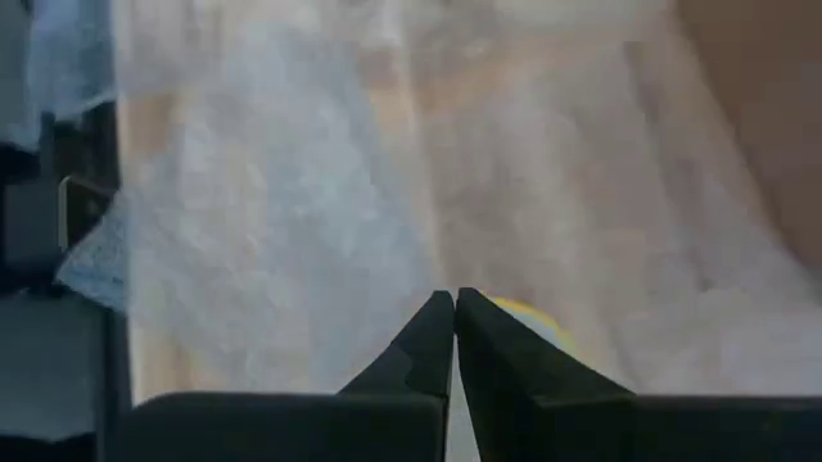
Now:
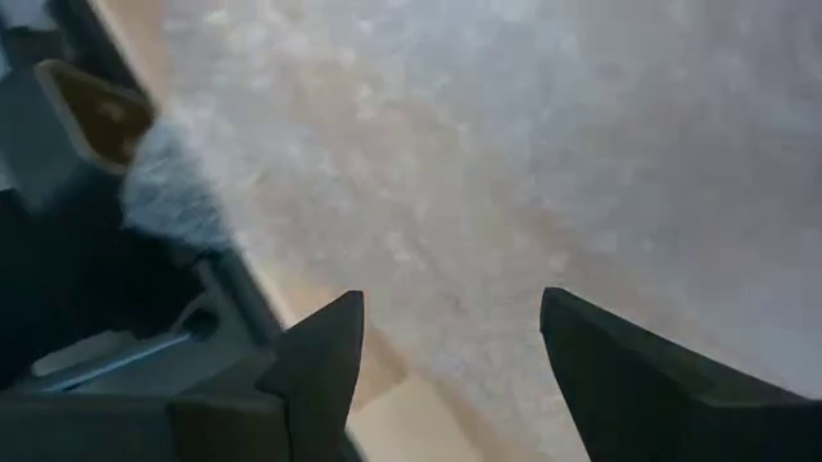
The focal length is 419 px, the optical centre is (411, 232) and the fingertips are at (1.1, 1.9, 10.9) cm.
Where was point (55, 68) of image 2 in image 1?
[70, 180]
